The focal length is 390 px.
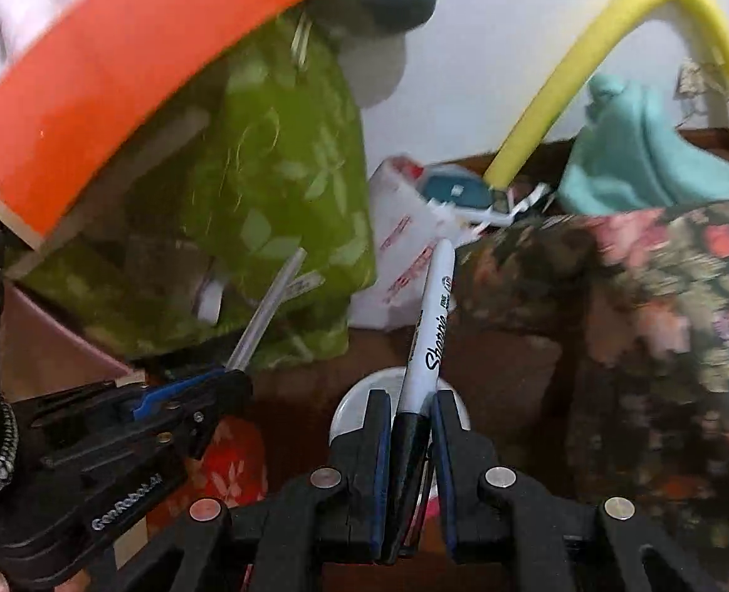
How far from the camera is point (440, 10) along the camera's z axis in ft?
1.81

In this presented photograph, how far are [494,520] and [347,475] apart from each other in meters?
0.03

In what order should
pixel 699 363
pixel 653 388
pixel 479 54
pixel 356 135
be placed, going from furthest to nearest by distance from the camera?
pixel 479 54 → pixel 356 135 → pixel 653 388 → pixel 699 363

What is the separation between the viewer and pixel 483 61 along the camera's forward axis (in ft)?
2.10

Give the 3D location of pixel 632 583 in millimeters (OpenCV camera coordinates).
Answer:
(43, 48, 39)

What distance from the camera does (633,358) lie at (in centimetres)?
18.9

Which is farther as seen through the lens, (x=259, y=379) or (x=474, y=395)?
(x=259, y=379)

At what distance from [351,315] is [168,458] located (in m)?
0.66

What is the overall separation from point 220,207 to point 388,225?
0.37 metres

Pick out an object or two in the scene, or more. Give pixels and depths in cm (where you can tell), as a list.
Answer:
- pen [266,314]
- white Sharpie marker [432,321]: 13.9 cm
- orange board [153,51]: 16.3 cm

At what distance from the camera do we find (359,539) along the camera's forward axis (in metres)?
0.07

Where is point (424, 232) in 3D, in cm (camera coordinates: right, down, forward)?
(9.7, -10.4, 62.1)

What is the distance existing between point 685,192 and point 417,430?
71.2 centimetres

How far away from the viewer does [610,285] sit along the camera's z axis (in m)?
0.20

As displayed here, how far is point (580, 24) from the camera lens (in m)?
0.54

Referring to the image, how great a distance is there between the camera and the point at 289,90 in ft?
0.94

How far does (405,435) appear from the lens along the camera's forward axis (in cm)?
11.1

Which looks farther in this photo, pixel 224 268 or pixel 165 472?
pixel 224 268
